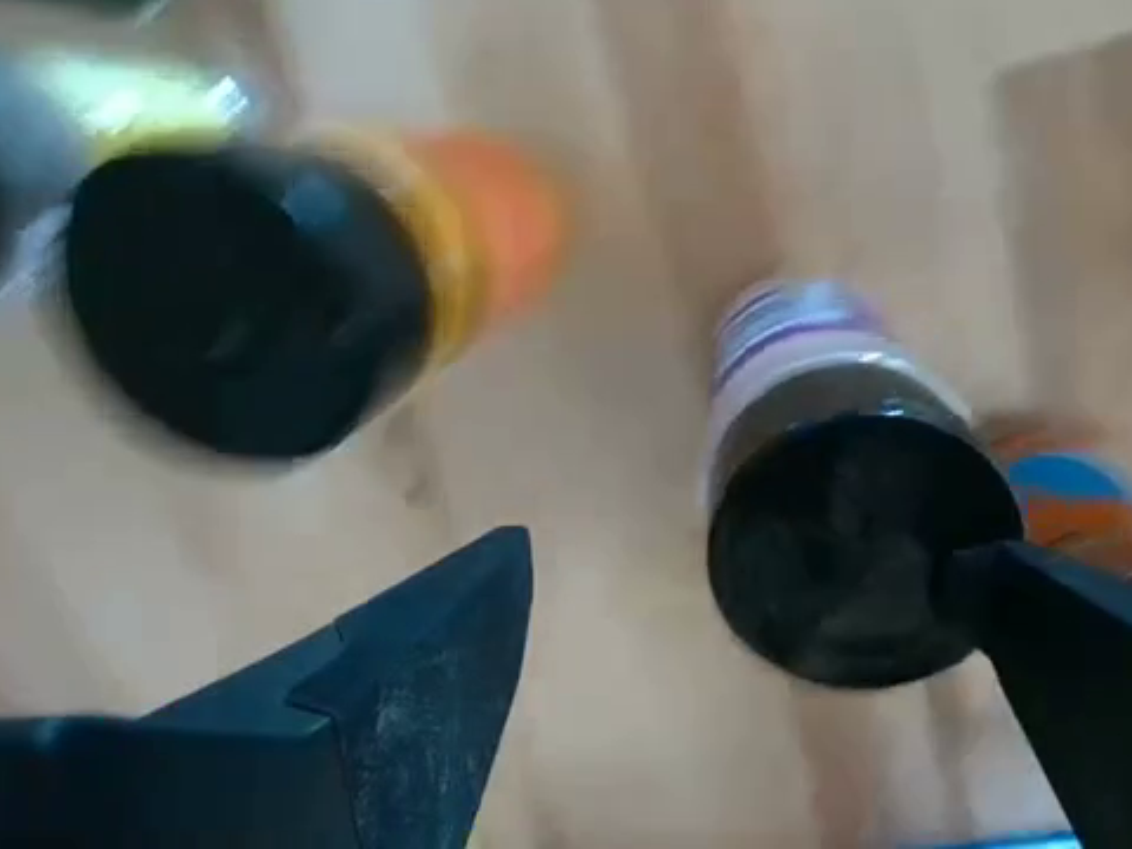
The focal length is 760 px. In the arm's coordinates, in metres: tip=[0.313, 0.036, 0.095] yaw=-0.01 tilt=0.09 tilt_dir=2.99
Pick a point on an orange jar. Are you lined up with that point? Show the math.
Orange jar: at (267, 272)
Going straight down, the gripper lands at: (753, 555)
Offset right in the image ≈ -0.059 m
Offset up in the image ≈ 0.040 m
Image right, in the arm's axes = (cos(yaw), sin(yaw)) = (cos(-0.01), sin(-0.01)) = (1.000, -0.010)
Image up, in the arm's axes = (-sin(yaw), cos(yaw)) = (0.010, 1.000)
Move = offset right × image right + offset up × image up = -0.059 × (1.000, -0.010) + 0.040 × (0.010, 1.000) = (-0.059, 0.041) m
New position = tip + move = (0.313, 0.036) + (-0.059, 0.041) = (0.254, 0.077) m
Distance to move = √((-0.059)² + 0.041²) = 0.072 m
Lined up (within 0.02 m)? 0.072 ≥ 0.02, so no
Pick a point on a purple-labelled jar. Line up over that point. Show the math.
Purple-labelled jar: at (836, 510)
Going straight down, the gripper lands at: (753, 555)
Offset right in the image ≈ 0.012 m
Offset up in the image ≈ 0.007 m
Image right, in the arm's axes = (cos(yaw), sin(yaw)) = (cos(-0.01), sin(-0.01)) = (1.000, -0.010)
Image up, in the arm's axes = (-sin(yaw), cos(yaw)) = (0.010, 1.000)
Move = offset right × image right + offset up × image up = 0.012 × (1.000, -0.010) + 0.007 × (0.010, 1.000) = (0.012, 0.007) m
New position = tip + move = (0.313, 0.036) + (0.012, 0.007) = (0.325, 0.043) m
Distance to move = √(0.012² + 0.007²) = 0.014 m
Lined up already (within 0.02 m)? 0.014 < 0.02, so yes
